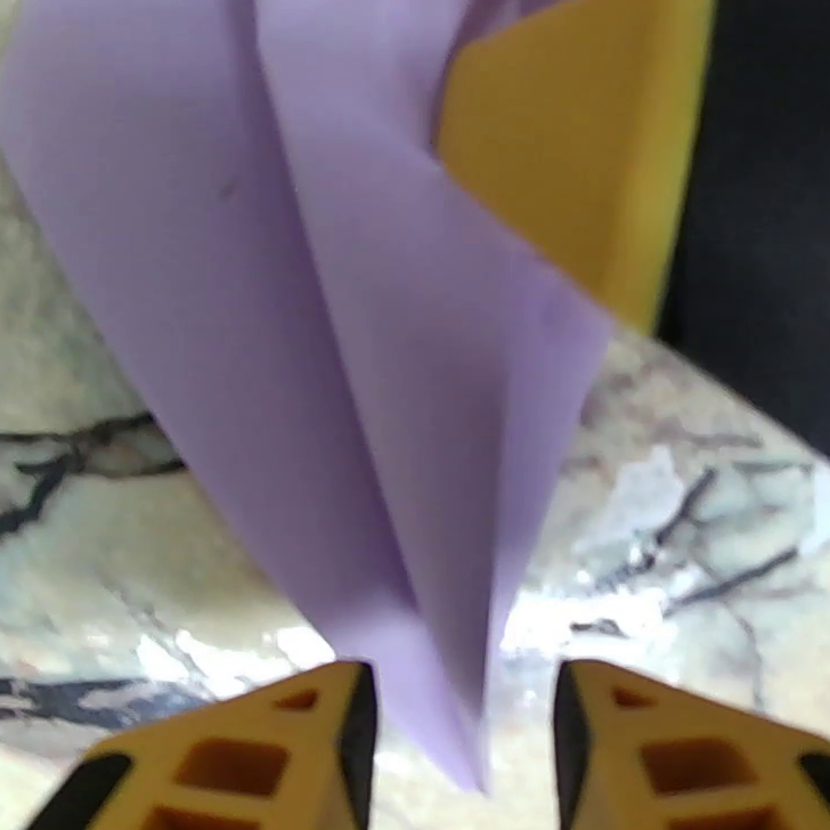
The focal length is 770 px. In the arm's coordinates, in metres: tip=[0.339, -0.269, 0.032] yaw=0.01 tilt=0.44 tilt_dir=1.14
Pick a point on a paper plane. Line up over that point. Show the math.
Paper plane: pixel (284, 206)
Where the gripper would land: (396, 593)
Error right in the image: about -0.015 m
Error up in the image: about 0.060 m
Image right, in the arm's axes = (cos(yaw), sin(yaw)) = (cos(0.01), sin(0.01)) = (1.000, 0.010)
Image up, in the arm's axes = (-sin(yaw), cos(yaw)) = (-0.010, 1.000)
Move = error right * image right + error up * image up = -0.015 * (1.000, 0.010) + 0.060 * (-0.010, 1.000) = (-0.016, 0.060) m
Goal = tip + move = (0.339, -0.269) + (-0.016, 0.060) = (0.323, -0.209) m
Length of the move = sqrt((-0.016)^2 + 0.060^2) = 0.062 m
Lined up before the move (within 0.02 m)? 0.062 >= 0.02, so no
